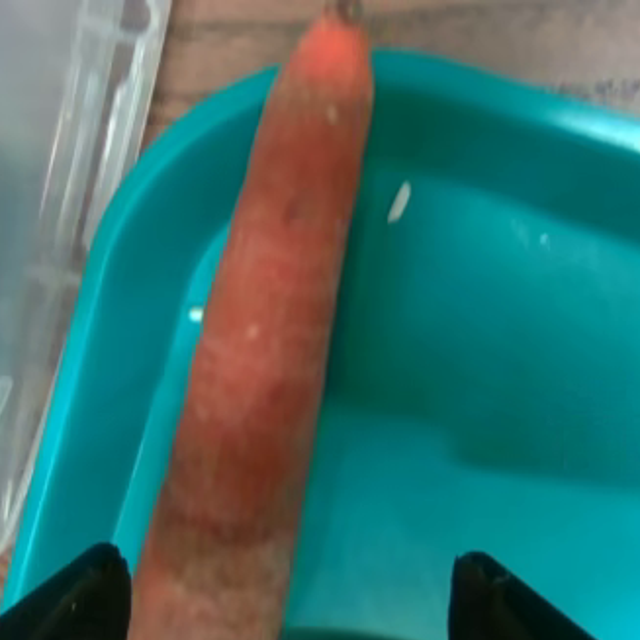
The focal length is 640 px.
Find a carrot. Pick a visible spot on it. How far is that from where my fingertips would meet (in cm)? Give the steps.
Where the fingertips would meet: pixel (284, 579), depth ≈ 9.5 cm
Carrot: pixel (218, 550), depth ≈ 10.1 cm
Ahead = object depth - fingertip depth = 10.1 - 9.5 = 0.6 cm
Right of the fingertips ≈ -1.1 cm
Down from the fingertips ≈ -0.2 cm
Distance = sqrt(ahead^2 + right^2 + down^2) = sqrt(0.6^2 + (-1.1)^2 + (-0.2)^2) = 1.3 cm
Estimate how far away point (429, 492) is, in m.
0.121
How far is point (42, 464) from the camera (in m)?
0.122
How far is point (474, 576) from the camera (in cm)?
8.5
